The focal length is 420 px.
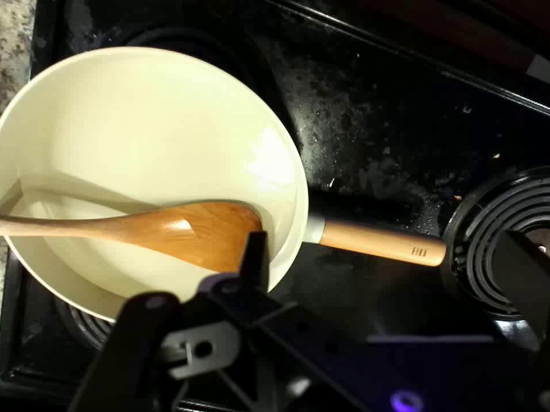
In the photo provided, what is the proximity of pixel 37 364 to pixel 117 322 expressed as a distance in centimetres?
55.9

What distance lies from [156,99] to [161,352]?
34.8cm

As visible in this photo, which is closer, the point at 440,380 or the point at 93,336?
the point at 440,380

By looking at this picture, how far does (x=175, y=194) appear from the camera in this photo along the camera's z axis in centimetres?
44.9

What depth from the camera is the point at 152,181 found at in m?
0.443

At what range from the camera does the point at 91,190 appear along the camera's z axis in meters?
0.445

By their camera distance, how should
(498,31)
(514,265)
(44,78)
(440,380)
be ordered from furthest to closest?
(498,31), (44,78), (514,265), (440,380)

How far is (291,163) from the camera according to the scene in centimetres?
40.7

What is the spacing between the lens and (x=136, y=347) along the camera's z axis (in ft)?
0.307

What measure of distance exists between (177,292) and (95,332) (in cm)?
12.5

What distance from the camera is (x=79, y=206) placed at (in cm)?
45.1

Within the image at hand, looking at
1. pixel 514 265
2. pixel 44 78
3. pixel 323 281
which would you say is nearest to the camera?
pixel 514 265

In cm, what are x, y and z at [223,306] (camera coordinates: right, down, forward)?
(-1.3, 2.6, 10.9)

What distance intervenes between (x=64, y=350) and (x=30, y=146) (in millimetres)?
283

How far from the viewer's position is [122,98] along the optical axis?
1.325 ft

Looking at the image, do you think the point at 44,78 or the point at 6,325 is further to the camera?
the point at 6,325

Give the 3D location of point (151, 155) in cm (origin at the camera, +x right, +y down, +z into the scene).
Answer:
(-12.3, -5.1, 43.2)

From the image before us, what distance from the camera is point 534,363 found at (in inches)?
2.96

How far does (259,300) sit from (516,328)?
560mm

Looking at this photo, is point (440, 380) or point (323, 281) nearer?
point (440, 380)

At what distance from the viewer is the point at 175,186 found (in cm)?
44.5

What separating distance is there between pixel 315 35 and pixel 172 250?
263 mm

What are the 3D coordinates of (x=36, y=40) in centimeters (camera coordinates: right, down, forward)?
(-21.5, -15.1, 40.0)
